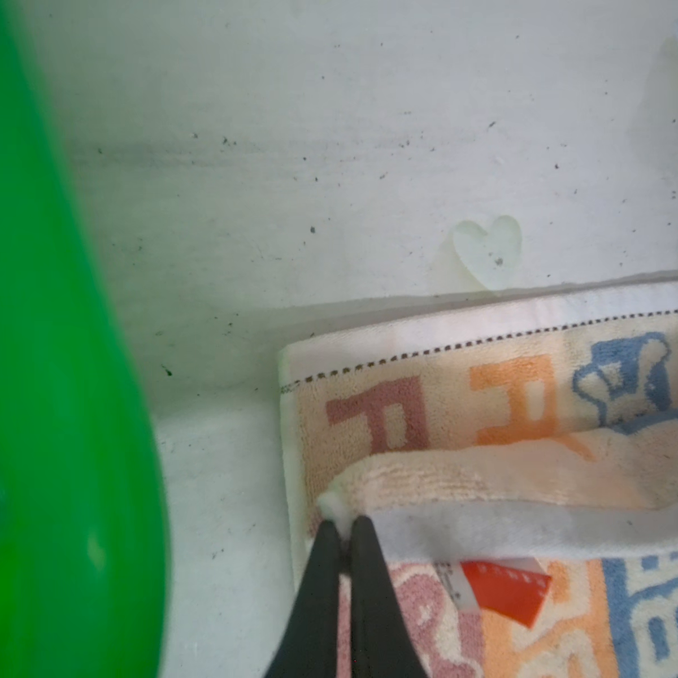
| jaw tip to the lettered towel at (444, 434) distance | 0.08 m |
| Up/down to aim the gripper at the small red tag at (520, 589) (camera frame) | Down |
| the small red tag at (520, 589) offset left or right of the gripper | 0.05 m to the right |
